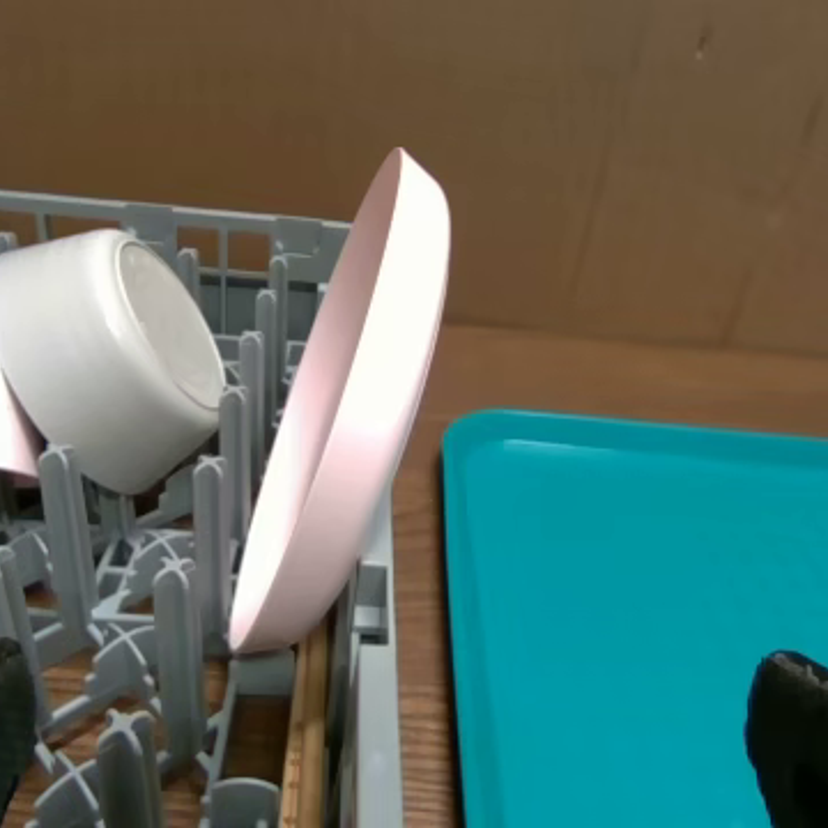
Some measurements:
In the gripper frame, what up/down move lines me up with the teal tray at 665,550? Down 16.0 cm.
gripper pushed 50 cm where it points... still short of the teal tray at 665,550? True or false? False.
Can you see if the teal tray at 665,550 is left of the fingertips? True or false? False.
